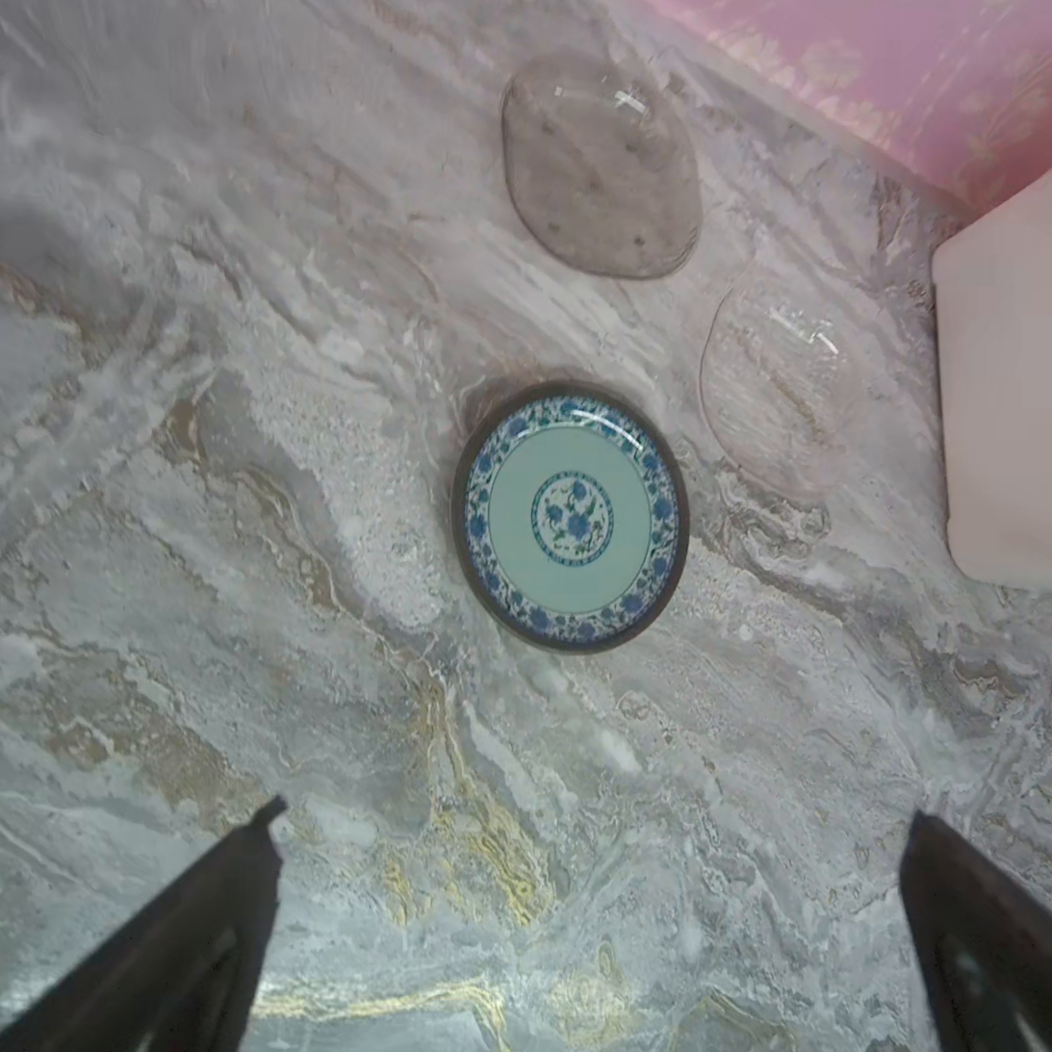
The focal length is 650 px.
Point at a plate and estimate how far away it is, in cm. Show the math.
Pixel: (568, 475)
Endpoints: (554, 648), (587, 386)
Apparent span = sqrt((587 - 554)^2 + (648 - 386)^2) = 264 px
Physical span: about 14.8 cm
Distance from the camera = focal length * physical span / apparent span = 650 * 14.8 / 264 = 36.4 cm
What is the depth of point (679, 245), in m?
0.47
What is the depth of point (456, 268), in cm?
39.2
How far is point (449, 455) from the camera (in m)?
0.37
